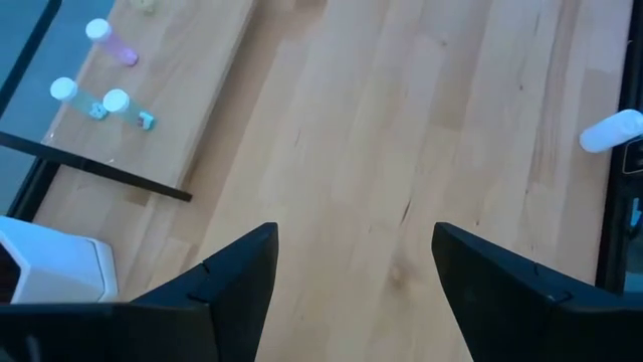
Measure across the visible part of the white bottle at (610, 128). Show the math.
Actual span ≈ 3.2 cm
Edges: (606, 118), (618, 144)
Apparent span = sqrt((618 - 606)^2 + (144 - 118)^2) = 29 px
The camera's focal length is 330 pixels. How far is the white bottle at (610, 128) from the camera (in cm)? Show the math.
Distance = focal length * actual span / apparent span = 330 * 3.2 / 29 = 36.4 cm
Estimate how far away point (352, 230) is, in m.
0.412
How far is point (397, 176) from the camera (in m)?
0.424
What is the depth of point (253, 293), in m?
0.081
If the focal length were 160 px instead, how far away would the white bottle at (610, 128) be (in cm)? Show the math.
Distance = focal length * actual span / apparent span = 160 * 3.2 / 29 = 17.7 cm
